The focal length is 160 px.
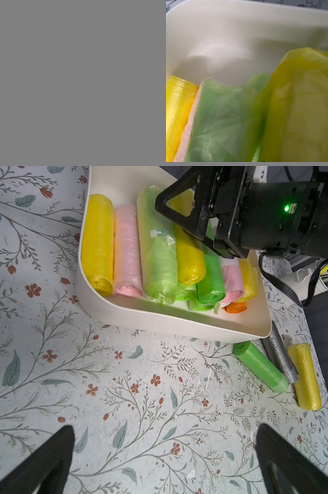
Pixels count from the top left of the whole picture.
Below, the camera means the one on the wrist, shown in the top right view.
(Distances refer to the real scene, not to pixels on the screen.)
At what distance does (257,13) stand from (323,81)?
0.256 ft

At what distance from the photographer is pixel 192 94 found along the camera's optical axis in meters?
0.16

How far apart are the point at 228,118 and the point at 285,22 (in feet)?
0.30

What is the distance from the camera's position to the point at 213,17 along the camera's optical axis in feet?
0.53

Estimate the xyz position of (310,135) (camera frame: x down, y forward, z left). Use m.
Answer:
(0.027, 0.095, -0.032)

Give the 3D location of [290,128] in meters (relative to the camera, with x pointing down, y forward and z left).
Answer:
(0.024, 0.096, -0.022)

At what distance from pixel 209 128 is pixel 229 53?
121 mm

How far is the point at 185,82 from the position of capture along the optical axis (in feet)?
0.53

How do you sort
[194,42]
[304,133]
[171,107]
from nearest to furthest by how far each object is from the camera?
[304,133], [171,107], [194,42]

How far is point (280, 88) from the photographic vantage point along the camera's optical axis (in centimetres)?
10.5

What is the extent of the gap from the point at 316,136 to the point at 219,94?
0.189 feet

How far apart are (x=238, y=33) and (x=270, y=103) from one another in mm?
99

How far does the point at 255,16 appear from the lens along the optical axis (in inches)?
5.83

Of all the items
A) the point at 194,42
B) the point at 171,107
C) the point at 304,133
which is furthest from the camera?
the point at 194,42

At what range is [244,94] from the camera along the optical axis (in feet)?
0.34

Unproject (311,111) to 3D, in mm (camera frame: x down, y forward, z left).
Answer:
(15, 98, -33)

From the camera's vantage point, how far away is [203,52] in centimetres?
20.2

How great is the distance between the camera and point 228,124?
0.10 m

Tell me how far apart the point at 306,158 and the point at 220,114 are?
5.1 centimetres

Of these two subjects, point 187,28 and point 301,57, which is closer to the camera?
point 301,57

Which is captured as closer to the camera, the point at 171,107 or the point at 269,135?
the point at 269,135

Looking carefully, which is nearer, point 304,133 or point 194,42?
point 304,133

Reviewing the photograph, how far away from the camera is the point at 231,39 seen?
194 millimetres
